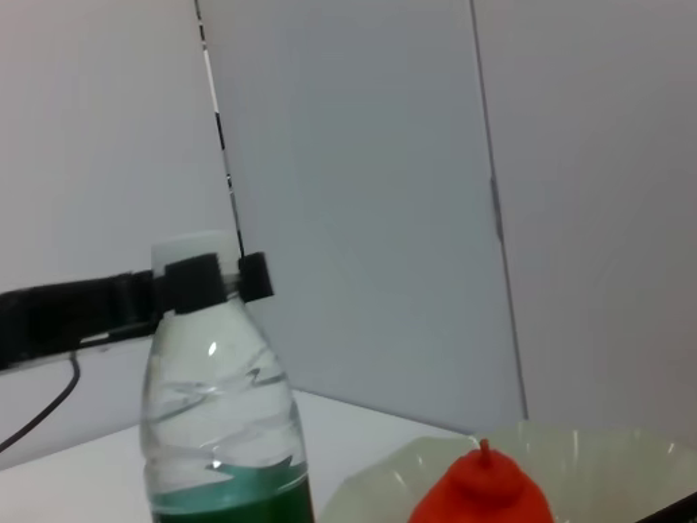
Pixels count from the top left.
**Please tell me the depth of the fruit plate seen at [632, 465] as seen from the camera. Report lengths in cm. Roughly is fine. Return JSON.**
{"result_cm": 49}

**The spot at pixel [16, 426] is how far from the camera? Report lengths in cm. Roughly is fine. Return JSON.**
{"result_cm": 81}

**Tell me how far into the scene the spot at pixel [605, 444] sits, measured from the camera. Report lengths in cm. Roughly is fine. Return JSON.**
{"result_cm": 51}

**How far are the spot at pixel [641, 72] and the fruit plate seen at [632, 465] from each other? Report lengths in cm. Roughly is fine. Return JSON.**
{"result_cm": 23}

